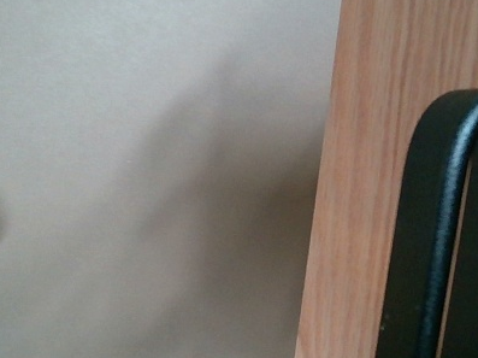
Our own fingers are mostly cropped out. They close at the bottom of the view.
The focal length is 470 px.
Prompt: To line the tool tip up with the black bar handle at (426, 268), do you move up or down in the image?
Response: Up

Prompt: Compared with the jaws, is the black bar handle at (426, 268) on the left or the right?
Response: Right

